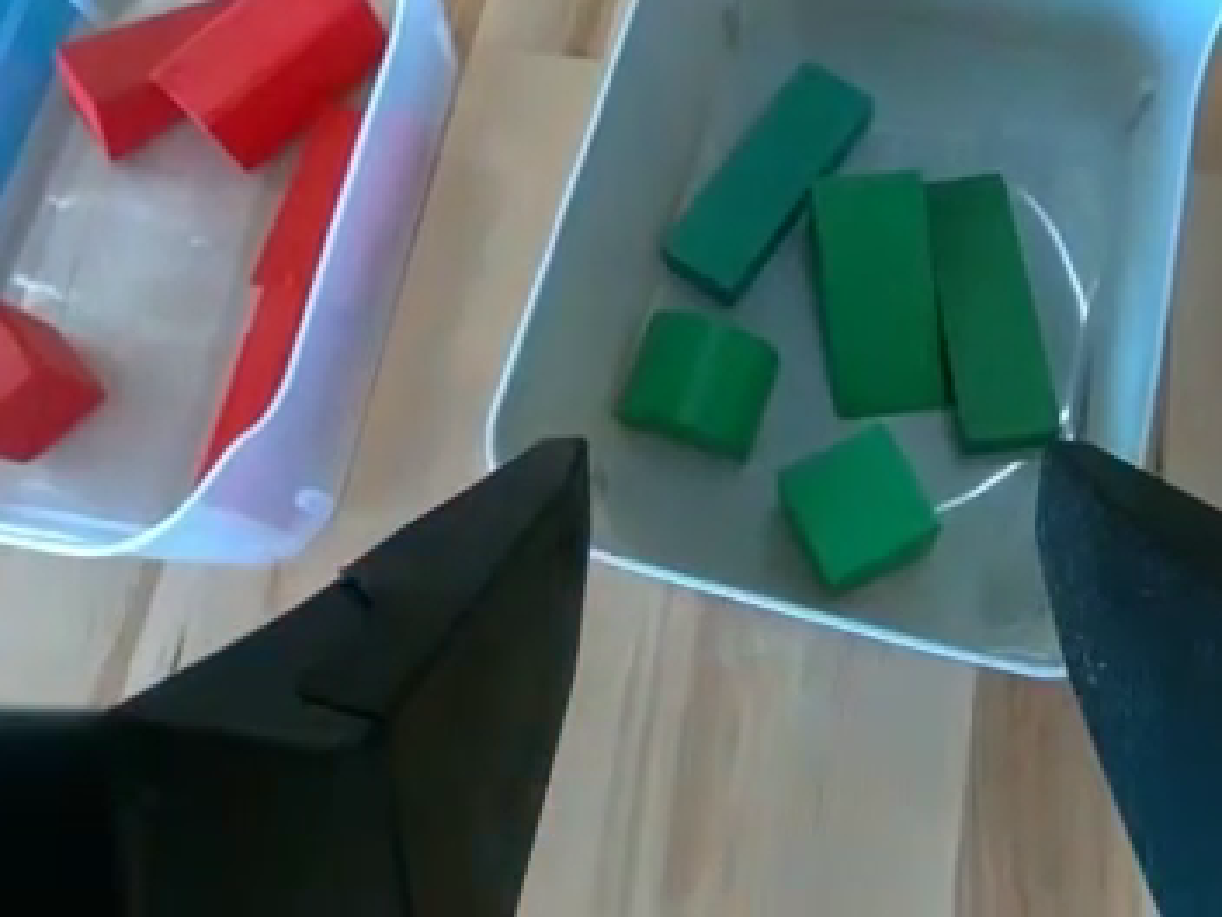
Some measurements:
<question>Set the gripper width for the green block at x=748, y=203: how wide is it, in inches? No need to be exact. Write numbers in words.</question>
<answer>one inch</answer>
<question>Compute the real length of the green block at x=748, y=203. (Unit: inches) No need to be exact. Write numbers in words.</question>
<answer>three inches</answer>
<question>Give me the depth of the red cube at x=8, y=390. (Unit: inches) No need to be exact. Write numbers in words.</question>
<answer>twelve inches</answer>
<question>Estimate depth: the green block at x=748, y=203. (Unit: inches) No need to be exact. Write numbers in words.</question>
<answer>thirteen inches</answer>
